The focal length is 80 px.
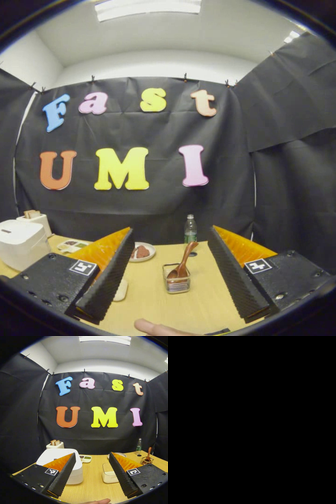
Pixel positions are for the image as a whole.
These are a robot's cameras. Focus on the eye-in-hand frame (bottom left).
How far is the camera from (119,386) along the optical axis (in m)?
0.944

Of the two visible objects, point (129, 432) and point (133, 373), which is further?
point (133, 373)

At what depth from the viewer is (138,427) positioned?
827 mm

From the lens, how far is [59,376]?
1.014 m

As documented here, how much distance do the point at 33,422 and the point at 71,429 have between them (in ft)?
1.675

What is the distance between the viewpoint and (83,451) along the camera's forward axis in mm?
845

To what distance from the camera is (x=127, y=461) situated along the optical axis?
8.7 centimetres

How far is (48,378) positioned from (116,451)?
165.7cm

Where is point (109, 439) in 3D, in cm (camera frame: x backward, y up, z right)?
(-85.0, -27.5, 30.4)

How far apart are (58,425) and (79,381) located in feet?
2.518

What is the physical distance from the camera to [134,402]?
35.06 inches

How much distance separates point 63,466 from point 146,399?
138.9 cm

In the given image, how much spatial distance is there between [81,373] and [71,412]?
2.566 ft

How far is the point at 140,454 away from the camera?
55.6 centimetres

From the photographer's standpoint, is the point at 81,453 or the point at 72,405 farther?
the point at 72,405

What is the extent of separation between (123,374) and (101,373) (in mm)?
443

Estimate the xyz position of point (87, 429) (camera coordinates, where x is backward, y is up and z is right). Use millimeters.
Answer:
(-893, -130, 34)

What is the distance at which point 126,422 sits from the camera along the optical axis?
0.863 meters

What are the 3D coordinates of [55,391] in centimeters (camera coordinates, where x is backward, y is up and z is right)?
(-97.9, 48.0, -43.6)

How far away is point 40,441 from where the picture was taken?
833 mm
